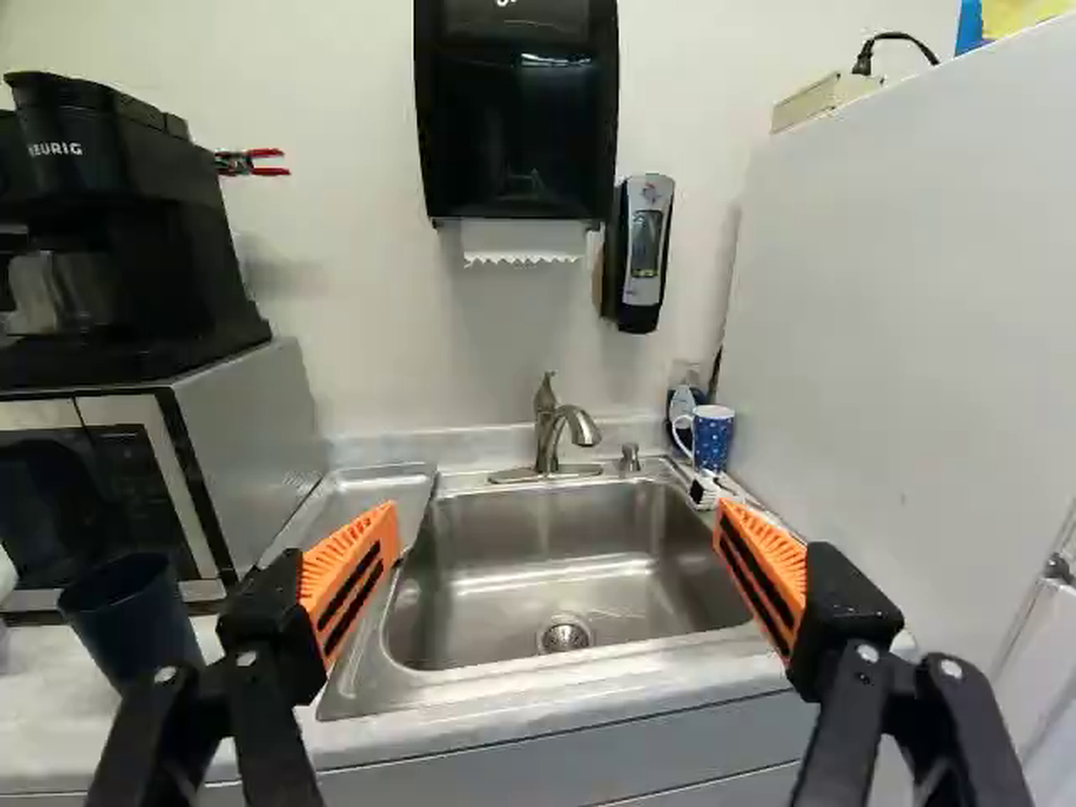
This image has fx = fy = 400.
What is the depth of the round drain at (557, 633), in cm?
77.6
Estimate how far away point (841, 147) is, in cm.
57.2
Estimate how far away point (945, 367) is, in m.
0.452
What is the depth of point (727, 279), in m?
0.923
